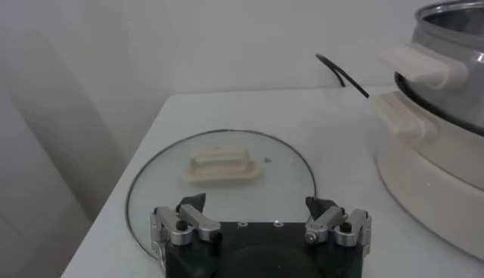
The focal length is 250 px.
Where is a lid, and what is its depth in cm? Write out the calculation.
Pixel: (237, 165)
Edges: (125, 207), (307, 164)
Apparent size = √((307 - 125)² + (207 - 164)²) = 187 px
Actual size ≈ 28.6 cm
Depth = focal length · actual size / apparent size = 250 · 28.6 / 187 = 38.2 cm
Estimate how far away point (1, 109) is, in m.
0.50
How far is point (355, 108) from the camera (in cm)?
54.7
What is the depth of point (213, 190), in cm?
37.1
